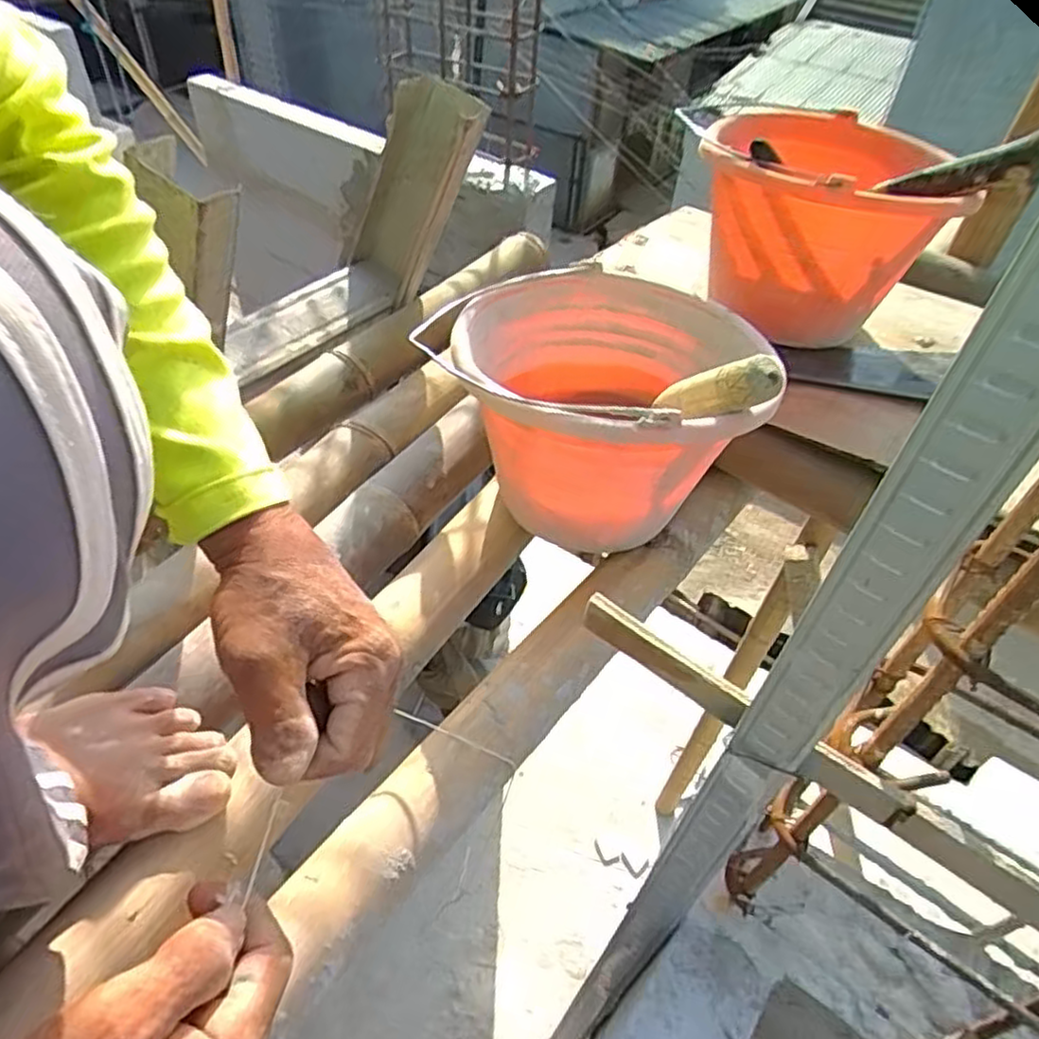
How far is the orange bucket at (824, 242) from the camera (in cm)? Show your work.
Opposite edges: (709, 197), (984, 197)
Real span ≈ 26.0 cm
Span in the image = 984 − 709 = 275 px
Focal length ≈ 700 px
Distance from the camera = focal length × real span / span in the image = 700 × 26.0 / 275 = 66.2 cm
